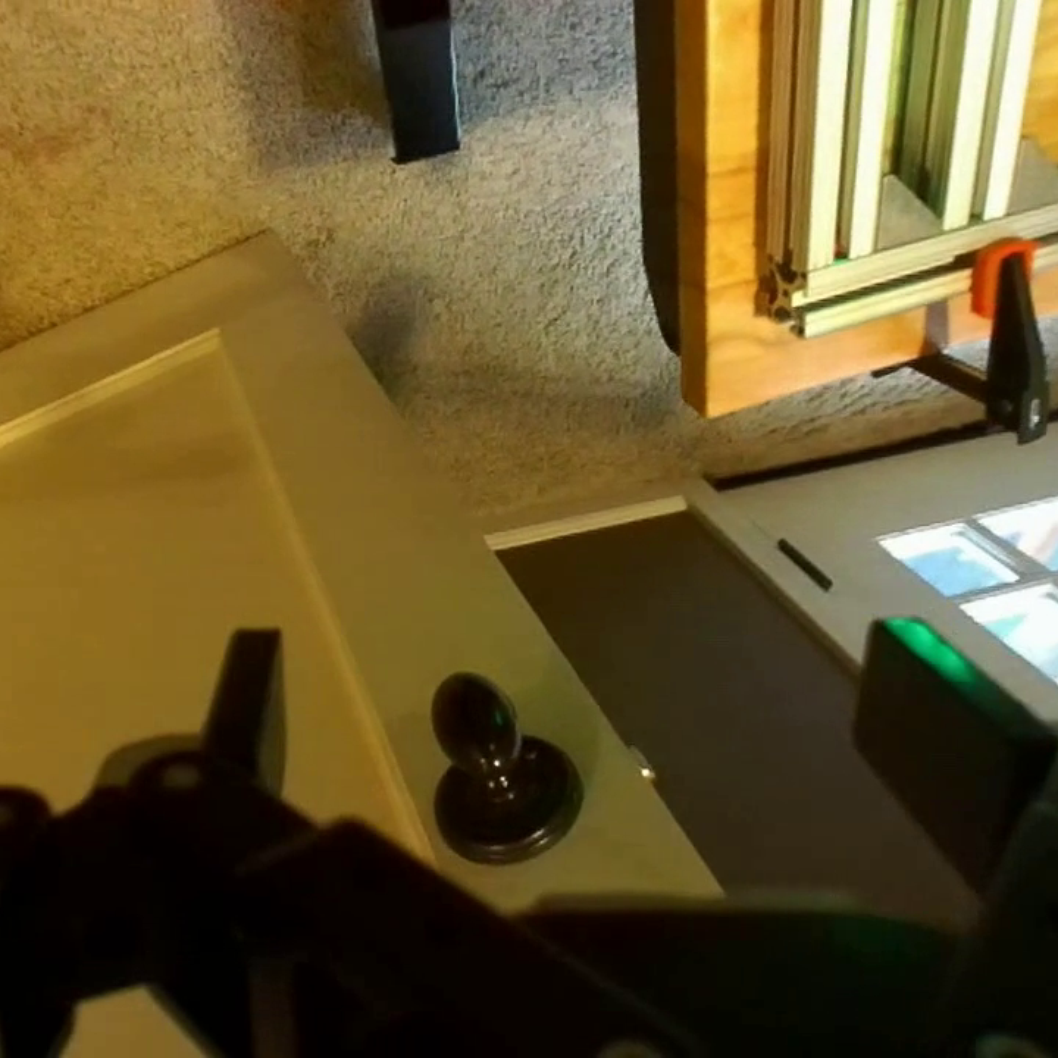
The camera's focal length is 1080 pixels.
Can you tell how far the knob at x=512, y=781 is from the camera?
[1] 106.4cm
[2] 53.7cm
2
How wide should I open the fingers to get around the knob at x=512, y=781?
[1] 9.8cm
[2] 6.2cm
2
